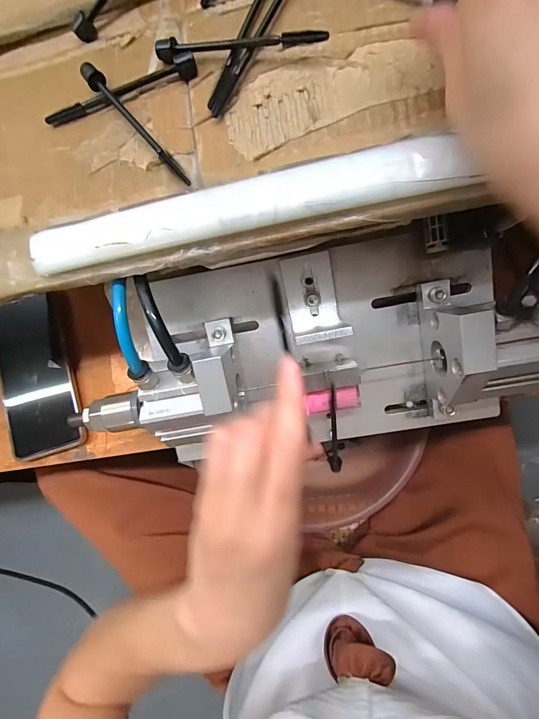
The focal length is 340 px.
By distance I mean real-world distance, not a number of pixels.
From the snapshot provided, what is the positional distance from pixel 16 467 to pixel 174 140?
34.0 centimetres

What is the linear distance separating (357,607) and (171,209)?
0.374 meters

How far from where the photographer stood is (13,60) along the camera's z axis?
0.226 metres

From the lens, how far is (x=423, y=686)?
272mm

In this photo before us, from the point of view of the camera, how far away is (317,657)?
307 millimetres

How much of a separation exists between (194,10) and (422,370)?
0.949 feet

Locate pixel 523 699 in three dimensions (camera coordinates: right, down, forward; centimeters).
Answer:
(21.2, 28.4, 28.5)

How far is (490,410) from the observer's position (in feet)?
0.921

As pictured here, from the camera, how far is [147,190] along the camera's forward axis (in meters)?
0.203

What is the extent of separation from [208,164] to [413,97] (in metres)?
0.118

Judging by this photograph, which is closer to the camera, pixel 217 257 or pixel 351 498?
pixel 217 257

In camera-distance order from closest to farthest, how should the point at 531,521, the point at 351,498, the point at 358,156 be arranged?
1. the point at 358,156
2. the point at 351,498
3. the point at 531,521

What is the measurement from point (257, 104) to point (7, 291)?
0.189 metres

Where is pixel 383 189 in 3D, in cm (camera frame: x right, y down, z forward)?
(5.8, -8.6, 17.3)

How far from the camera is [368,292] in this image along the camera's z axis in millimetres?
271

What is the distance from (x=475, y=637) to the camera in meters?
0.313

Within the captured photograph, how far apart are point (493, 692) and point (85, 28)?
57.2cm

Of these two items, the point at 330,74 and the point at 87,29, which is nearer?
the point at 330,74

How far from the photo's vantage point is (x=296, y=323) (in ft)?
0.891

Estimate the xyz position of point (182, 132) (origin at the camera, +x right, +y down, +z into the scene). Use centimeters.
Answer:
(-5.2, -13.6, 20.6)

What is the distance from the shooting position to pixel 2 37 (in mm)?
222

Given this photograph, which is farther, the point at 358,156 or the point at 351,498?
the point at 351,498

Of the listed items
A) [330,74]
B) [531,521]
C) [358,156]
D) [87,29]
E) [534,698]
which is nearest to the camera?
[358,156]
